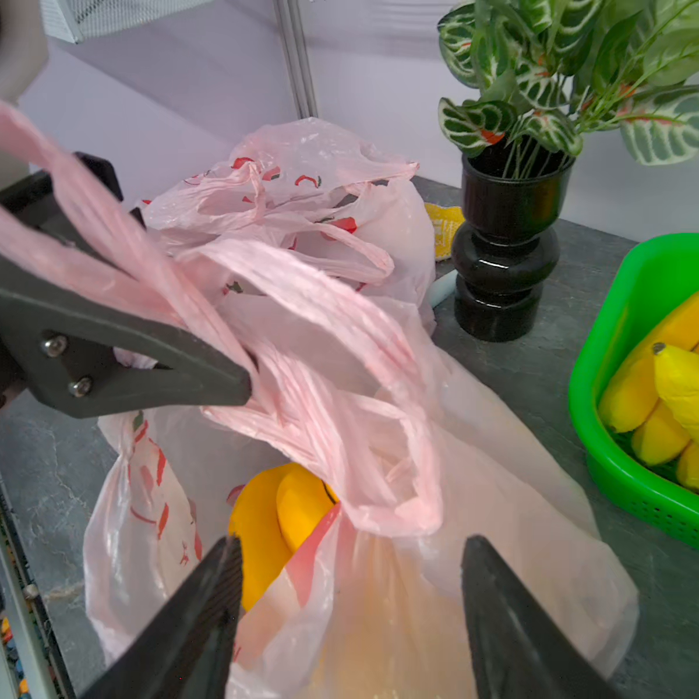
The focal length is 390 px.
For a grab at the centre of this view, which way would the grab be too far relative to the potted plant at (572,66), left or right?
Left

If only the gripper can be moved, which way, right or left, should it go in the camera image to line up with the potted plant at (572,66)?
Right

